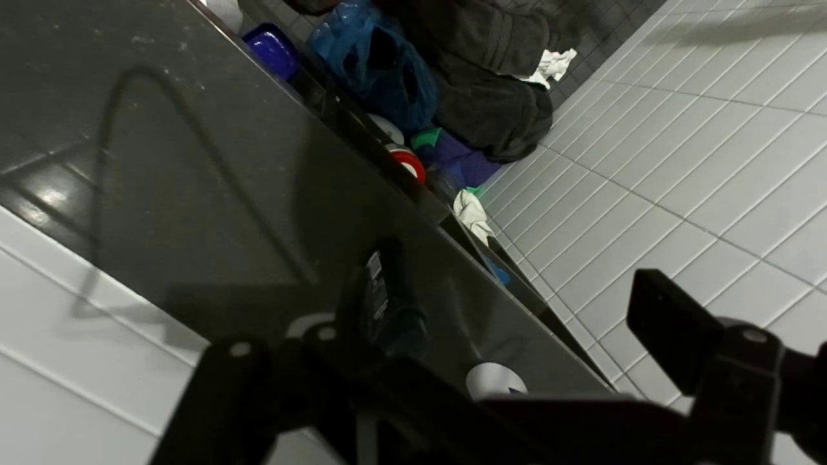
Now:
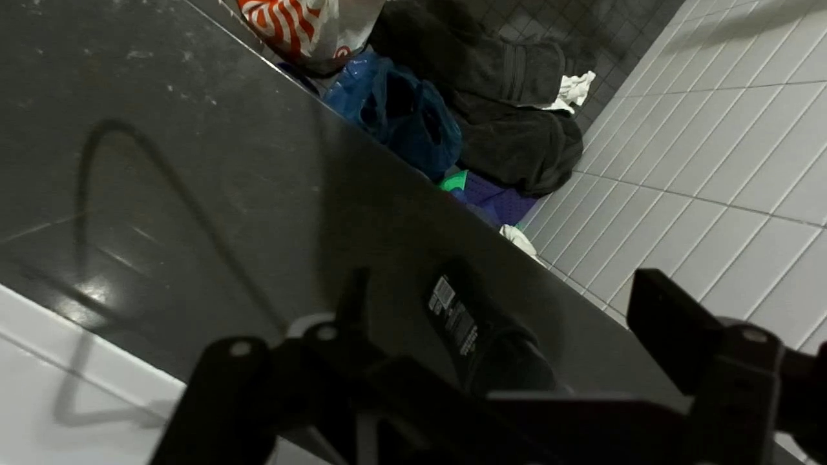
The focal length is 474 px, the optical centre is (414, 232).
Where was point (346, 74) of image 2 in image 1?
[335, 16]
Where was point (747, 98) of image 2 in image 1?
[698, 107]
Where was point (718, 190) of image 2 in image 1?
[651, 189]
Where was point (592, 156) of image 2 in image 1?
[558, 132]
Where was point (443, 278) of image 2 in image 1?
[376, 253]
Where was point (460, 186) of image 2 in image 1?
[431, 142]
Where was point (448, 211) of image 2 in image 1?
[389, 199]
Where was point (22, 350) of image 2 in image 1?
[31, 270]
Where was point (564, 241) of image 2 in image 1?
[517, 209]
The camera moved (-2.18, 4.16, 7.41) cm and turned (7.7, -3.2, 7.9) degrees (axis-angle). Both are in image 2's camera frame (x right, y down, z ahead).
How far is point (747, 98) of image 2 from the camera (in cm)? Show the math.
In image 1: (698, 107)
Lens distortion: small
With the camera's turn undone = (698, 107) rotated by (-7.7, 3.2, -7.9) degrees = (709, 131)
Disparity in x = 709 - 747 = -38 px
Pixels from centre = 709 - 414 = 295 px
Depth = (focal length * move right - pixels from centre * move ahead) / disparity = (474 * (-2.18) - 295 * 7.41) / (-38) = (-1033.32 - 2185.95) / (-38) = -3219.27 / (-38) = 84.7 cm
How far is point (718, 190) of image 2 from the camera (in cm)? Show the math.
In image 1: (651, 189)
Lens distortion: small
With the camera's turn undone = (651, 189) rotated by (-7.7, 3.2, -7.9) degrees = (679, 218)
Disparity in x = 679 - 718 = -39 px
Pixels from centre = 679 - 414 = 265 px
Depth = (focal length * move right - pixels from centre * move ahead) / disparity = (474 * (-2.18) - 265 * 7.41) / (-39) = (-1033.32 - 1963.65) / (-39) = -2996.97 / (-39) = 76.8 cm
